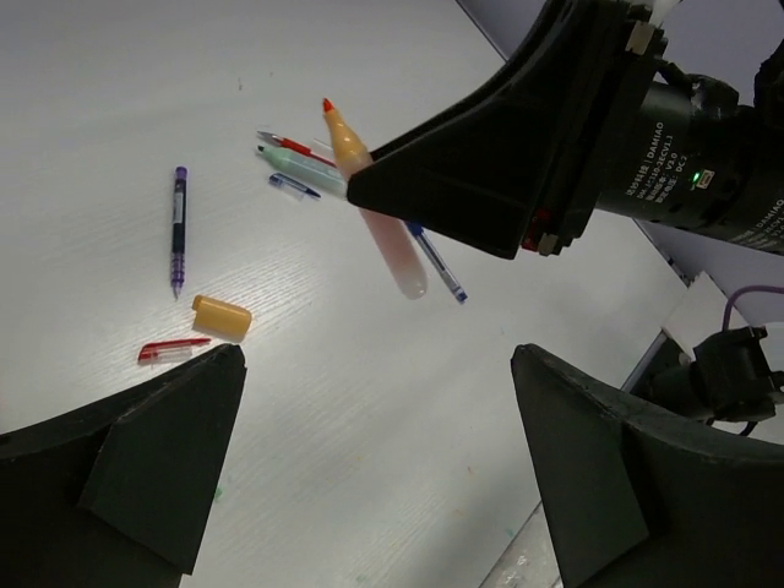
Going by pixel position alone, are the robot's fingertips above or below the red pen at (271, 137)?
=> below
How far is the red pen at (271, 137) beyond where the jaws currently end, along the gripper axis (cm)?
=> 34.6
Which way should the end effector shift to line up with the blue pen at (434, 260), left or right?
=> right
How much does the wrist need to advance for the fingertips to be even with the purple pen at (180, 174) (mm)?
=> 260
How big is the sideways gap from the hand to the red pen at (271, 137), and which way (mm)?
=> left 117
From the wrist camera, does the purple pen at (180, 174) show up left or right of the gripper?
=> left
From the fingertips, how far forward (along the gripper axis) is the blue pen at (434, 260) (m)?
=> 0.273
